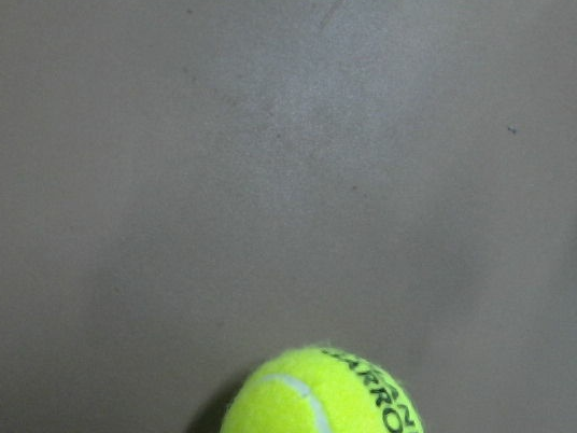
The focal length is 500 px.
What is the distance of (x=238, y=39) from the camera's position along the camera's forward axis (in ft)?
0.694

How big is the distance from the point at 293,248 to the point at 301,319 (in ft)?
0.097

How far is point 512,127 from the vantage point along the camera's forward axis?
0.792ft

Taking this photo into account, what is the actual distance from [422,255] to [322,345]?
6.0 centimetres

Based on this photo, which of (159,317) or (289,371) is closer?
(289,371)

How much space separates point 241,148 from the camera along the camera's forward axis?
0.206 metres

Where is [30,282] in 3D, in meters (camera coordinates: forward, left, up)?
(0.181, 0.094, -0.024)

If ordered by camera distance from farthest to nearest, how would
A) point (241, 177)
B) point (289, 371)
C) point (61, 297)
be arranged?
point (241, 177) → point (61, 297) → point (289, 371)

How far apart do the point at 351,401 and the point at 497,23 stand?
0.198 metres

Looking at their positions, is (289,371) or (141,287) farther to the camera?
(141,287)

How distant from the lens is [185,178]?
0.199 m

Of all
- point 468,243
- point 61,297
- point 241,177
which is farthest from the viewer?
point 468,243

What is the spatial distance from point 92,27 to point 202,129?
0.058 meters

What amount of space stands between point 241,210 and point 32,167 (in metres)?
0.080

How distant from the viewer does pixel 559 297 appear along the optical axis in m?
0.237

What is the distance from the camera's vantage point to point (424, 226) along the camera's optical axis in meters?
0.223

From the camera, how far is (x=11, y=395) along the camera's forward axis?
175 mm

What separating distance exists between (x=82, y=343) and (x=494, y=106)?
0.209 m

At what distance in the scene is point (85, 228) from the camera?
7.38 inches

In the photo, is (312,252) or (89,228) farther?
(312,252)

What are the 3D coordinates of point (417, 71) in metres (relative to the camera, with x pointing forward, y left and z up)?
(0.232, -0.059, 0.067)

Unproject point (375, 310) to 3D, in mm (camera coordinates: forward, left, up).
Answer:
(212, -37, -40)

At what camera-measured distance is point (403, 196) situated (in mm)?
222
